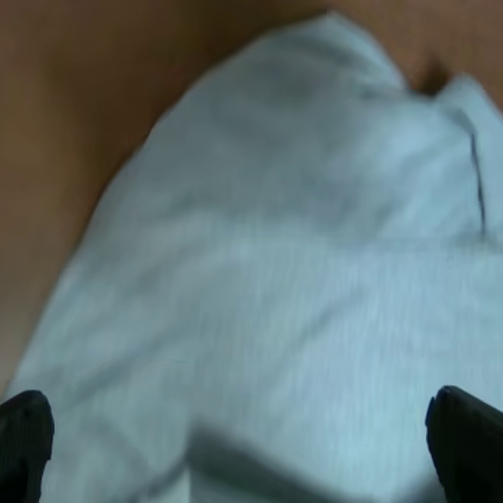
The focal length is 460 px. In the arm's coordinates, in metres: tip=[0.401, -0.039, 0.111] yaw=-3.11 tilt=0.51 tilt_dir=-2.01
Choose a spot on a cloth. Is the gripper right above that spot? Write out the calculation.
Cloth: pixel (336, 260)
Spot straight below the gripper: (174, 321)
Gap right in the picture ≈ 0.082 m
Gap up in the picture ≈ 0.029 m
Picture right, in the arm's axes = (cos(yaw), sin(yaw)) = (cos(-3.11), sin(-3.11)) = (-1.000, -0.032)
Picture up, in the arm's axes = (-sin(yaw), cos(yaw)) = (0.032, -1.000)
Move = gap right · picture right + gap up · picture up = 0.082 · (-1.000, -0.032) + 0.029 · (0.032, -1.000) = (-0.081, -0.032) m
Target = tip + move = (0.401, -0.039) + (-0.081, -0.032) = (0.320, -0.071) m
Distance to move = √((-0.081)² + (-0.032)²) = 0.087 m
Lined up (within 0.02 m)? 0.087 ≥ 0.02, so no
